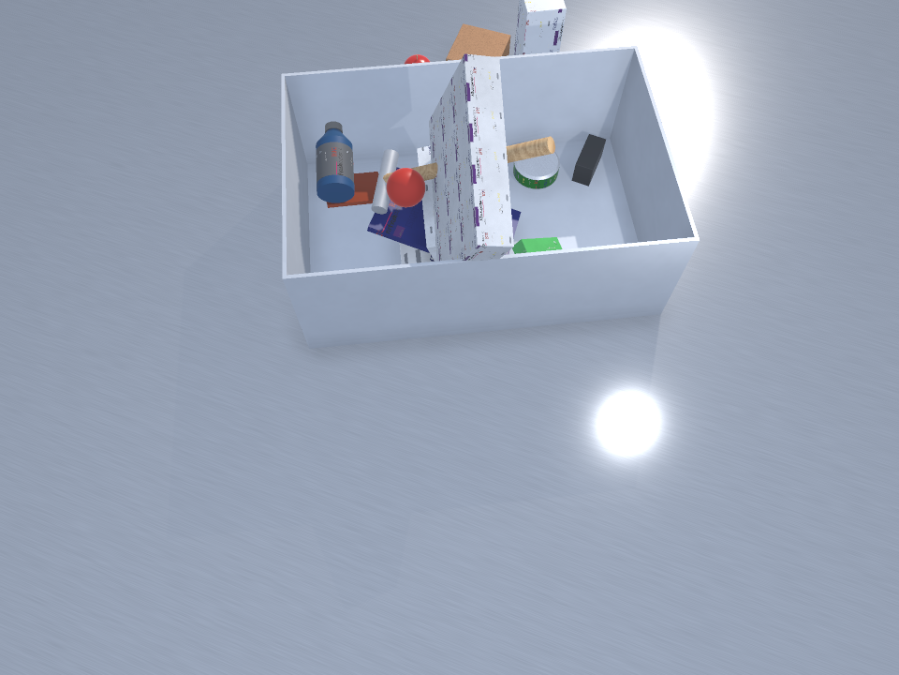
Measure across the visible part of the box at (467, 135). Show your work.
Actual size: about 28.9 cm
Opposite edges: (463, 54), (475, 258)
Apparent size = sqrt((475 - 463)^2 + (258 - 54)^2) = 204 px
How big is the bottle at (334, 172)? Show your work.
Actual size: about 14.2 cm
Opposite edges: (333, 121), (336, 202)
Apparent size = sqrt((336 - 333)^2 + (202 - 121)^2) = 81 px
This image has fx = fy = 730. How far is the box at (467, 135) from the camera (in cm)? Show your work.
Depth = focal length * actual size / apparent size = 730 * 28.9 / 204 = 103.4 cm
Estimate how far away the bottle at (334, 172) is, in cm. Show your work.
Depth = focal length * actual size / apparent size = 730 * 14.2 / 81 = 128.0 cm
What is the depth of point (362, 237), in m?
1.325
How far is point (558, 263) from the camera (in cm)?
107.5
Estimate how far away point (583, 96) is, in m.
1.324
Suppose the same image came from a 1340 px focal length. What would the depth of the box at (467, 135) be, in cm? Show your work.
Depth = focal length * actual size / apparent size = 1340 * 28.9 / 204 = 189.8 cm
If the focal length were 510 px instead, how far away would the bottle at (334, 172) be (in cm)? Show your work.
Depth = focal length * actual size / apparent size = 510 * 14.2 / 81 = 89.4 cm
